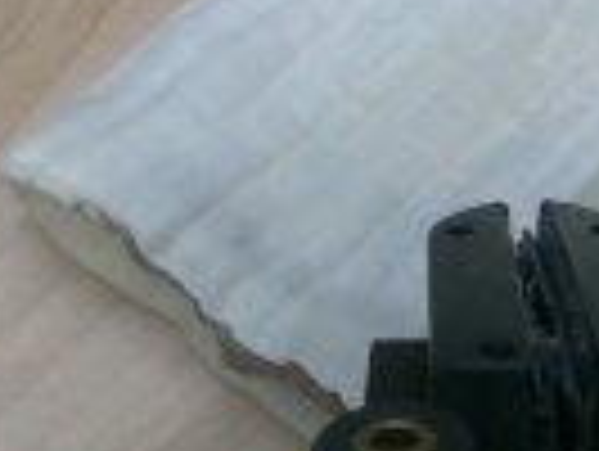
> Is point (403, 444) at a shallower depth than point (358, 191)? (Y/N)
Y
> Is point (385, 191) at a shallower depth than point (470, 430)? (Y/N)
N
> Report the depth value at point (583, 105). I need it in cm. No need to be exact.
Point (583, 105) is at a depth of 18 centimetres.
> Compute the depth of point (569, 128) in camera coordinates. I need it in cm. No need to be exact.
The z-distance from the camera to point (569, 128) is 18 centimetres.
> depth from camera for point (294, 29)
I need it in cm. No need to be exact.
Seen from the camera, point (294, 29) lies at a depth of 19 centimetres.
